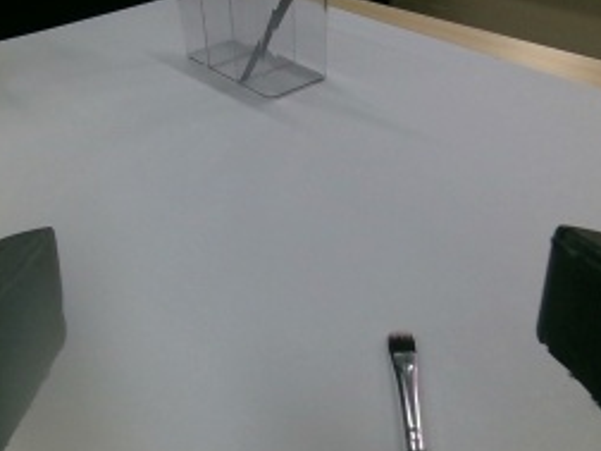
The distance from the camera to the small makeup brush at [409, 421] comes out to 184 mm.
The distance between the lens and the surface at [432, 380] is 197 mm.
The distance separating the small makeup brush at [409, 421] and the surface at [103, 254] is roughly 162 mm.
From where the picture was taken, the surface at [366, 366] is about 202 mm away.
